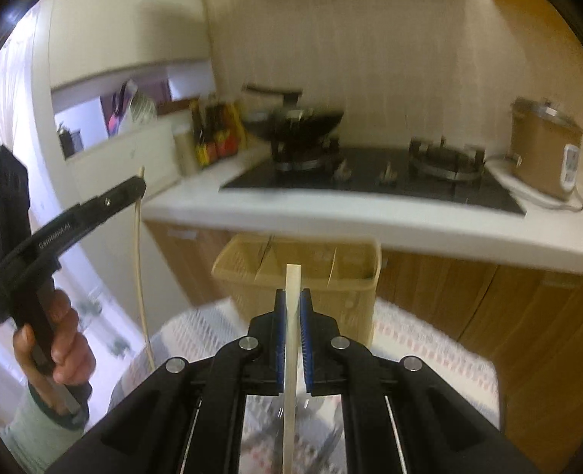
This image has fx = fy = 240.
From pixel (94, 251), how far is pixel (321, 301)? Use cm.
Answer: Around 72.1 cm.
Distance of pixel (94, 251) from the lens? Use cm.
Answer: Around 54.2 cm.
Which one is closer to the lens, pixel (338, 207) or pixel (114, 113), in this image?
Answer: Pixel (338, 207).
Which of these is closer to the viewer: pixel (108, 144) or pixel (321, 301)?
Answer: Pixel (321, 301).
